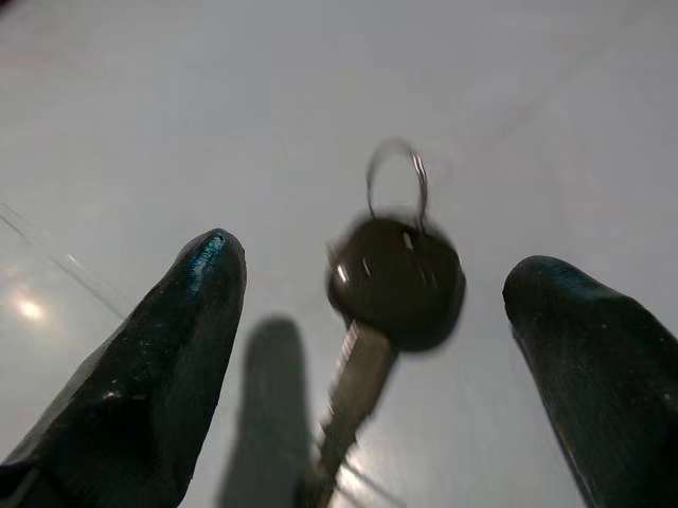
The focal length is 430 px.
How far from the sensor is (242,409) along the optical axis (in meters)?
0.12

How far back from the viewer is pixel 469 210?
0.478 feet

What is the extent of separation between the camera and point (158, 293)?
7.3 centimetres

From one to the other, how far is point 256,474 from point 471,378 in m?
0.06

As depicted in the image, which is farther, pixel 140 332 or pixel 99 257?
pixel 99 257

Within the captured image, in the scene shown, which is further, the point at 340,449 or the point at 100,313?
the point at 100,313

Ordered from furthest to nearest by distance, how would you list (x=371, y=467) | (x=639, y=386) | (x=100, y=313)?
(x=100, y=313) → (x=371, y=467) → (x=639, y=386)

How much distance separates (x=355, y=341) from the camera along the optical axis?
114 mm

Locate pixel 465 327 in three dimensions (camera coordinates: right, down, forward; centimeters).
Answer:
(3.6, 2.2, 12.0)

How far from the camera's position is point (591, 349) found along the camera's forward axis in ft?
0.23

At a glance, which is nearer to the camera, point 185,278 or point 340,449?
point 185,278

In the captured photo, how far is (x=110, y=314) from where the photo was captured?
154 millimetres

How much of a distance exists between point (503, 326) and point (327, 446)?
0.06m

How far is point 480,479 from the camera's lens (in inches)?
3.85

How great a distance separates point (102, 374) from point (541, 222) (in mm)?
130

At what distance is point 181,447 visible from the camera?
2.67 inches

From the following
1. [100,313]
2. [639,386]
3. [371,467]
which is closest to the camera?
[639,386]

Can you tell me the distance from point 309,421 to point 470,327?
51 millimetres

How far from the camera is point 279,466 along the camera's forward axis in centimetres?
10.5

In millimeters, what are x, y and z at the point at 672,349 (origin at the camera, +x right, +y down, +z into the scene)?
(49, 15, 63)

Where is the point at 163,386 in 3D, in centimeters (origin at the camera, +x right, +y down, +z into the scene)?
(-2.5, 1.9, 6.0)

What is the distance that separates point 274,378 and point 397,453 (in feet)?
0.12

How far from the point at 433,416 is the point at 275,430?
1.59 inches
